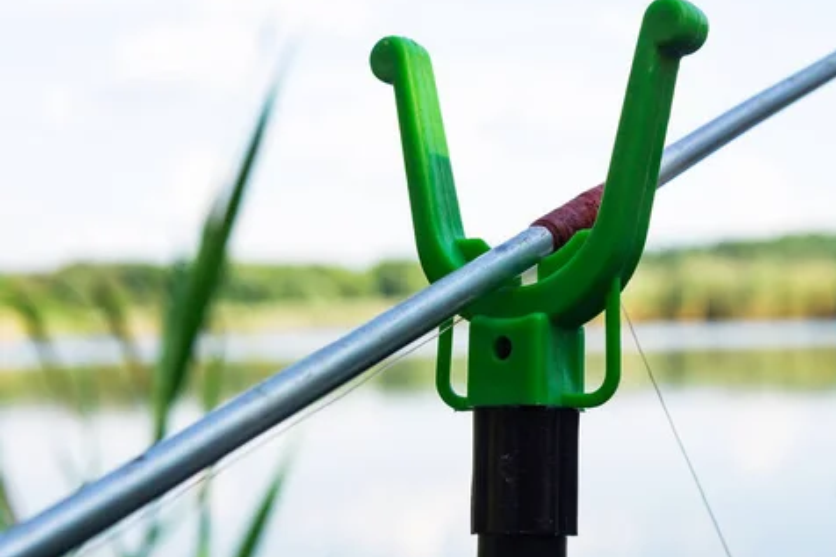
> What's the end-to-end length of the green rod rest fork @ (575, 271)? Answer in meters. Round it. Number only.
0.08
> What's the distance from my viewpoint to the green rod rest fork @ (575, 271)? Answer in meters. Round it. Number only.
0.43
